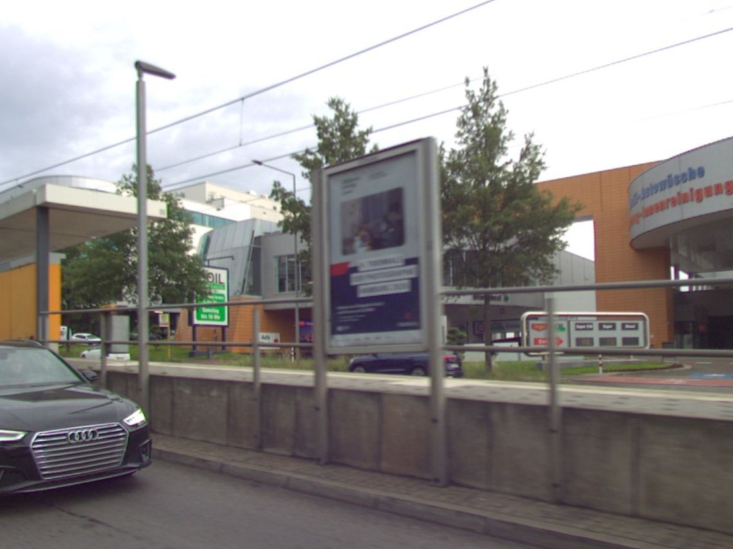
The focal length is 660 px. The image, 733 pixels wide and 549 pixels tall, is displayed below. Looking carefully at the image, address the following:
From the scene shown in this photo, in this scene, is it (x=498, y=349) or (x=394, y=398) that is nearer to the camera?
(x=498, y=349)

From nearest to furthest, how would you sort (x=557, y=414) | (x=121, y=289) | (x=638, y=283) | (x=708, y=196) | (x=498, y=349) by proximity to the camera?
1. (x=638, y=283)
2. (x=557, y=414)
3. (x=498, y=349)
4. (x=708, y=196)
5. (x=121, y=289)

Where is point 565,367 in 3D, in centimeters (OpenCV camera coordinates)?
(154, 70, 508)

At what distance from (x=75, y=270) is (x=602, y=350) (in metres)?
46.6

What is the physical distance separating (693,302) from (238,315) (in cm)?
4867

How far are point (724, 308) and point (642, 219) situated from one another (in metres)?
24.0

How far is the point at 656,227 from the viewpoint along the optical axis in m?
51.4

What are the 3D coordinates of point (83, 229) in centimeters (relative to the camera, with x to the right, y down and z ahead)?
(-585, -88, 1374)

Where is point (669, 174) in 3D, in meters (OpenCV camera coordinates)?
(22.65, -7.18, 50.10)

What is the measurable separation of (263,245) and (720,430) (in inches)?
2290

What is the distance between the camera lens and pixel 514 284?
17.4 feet

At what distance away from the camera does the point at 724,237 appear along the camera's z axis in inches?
2249

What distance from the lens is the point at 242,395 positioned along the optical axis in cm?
754

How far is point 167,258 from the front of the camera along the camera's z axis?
152 ft

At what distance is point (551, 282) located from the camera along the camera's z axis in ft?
16.6

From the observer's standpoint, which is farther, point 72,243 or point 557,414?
point 72,243

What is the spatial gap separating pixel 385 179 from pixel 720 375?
29.5 metres

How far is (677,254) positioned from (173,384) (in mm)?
65816

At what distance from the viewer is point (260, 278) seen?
200 feet

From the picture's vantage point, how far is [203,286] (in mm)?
49663

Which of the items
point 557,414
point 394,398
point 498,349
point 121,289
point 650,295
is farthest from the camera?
point 650,295

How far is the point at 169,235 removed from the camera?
164 ft

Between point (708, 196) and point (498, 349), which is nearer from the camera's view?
point (498, 349)
